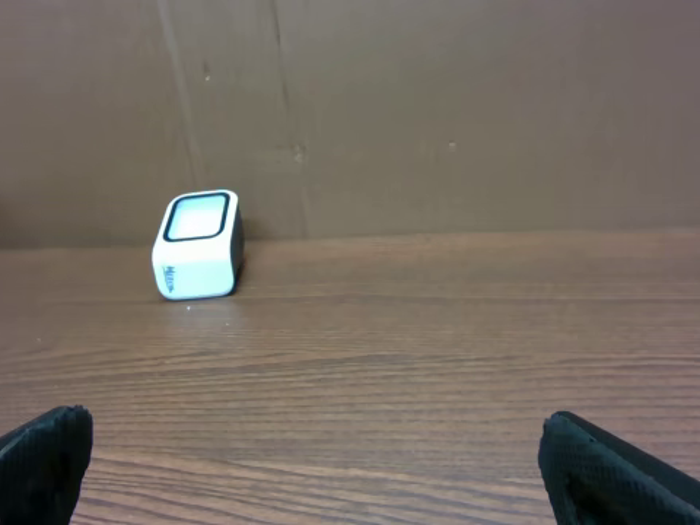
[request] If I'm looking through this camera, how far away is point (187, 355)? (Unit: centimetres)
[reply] 43.4 centimetres
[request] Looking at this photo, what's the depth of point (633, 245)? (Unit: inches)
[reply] 21.6 inches
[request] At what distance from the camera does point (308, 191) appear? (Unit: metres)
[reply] 0.627 metres
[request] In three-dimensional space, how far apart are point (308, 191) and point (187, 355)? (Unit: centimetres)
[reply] 28.2 centimetres
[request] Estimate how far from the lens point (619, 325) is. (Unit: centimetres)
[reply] 42.1 centimetres
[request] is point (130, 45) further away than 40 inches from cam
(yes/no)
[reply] no
